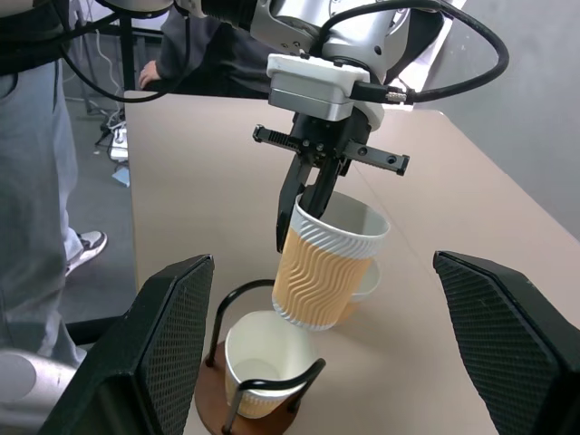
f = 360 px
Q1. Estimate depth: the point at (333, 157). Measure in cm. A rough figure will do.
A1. 25

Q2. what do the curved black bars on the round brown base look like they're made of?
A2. Looks like black-coated metal

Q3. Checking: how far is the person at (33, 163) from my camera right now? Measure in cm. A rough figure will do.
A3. 56

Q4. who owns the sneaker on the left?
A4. Can't tell from the photo who owns it.

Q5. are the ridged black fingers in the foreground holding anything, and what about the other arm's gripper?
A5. The foreground fingers are empty, but the other arm's gripper is holding a tan and white cup by its rim.

